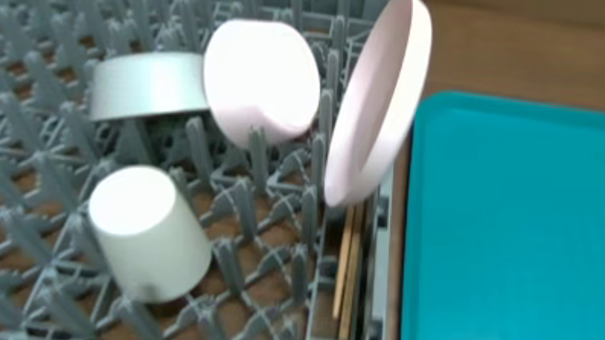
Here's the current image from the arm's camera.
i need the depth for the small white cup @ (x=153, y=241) Estimated at 13.0 in.
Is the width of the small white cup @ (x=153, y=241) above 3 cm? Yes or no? yes
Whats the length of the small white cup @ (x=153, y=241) around 4.0 in
